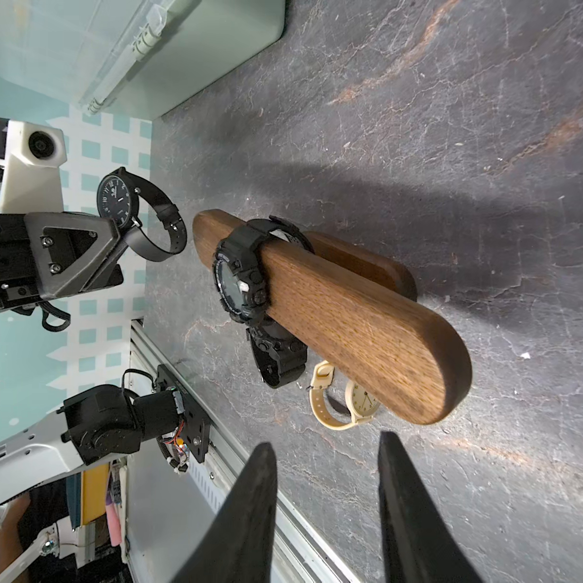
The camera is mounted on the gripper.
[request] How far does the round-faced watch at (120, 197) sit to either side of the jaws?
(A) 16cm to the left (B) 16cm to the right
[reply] (A)
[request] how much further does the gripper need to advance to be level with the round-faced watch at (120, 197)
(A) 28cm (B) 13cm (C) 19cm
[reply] (C)
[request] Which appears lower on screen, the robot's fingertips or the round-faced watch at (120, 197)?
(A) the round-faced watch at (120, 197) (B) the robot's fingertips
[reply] (B)
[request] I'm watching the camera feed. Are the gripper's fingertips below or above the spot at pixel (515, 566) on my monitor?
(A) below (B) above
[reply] (B)
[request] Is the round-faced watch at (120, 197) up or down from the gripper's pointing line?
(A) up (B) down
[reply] (A)
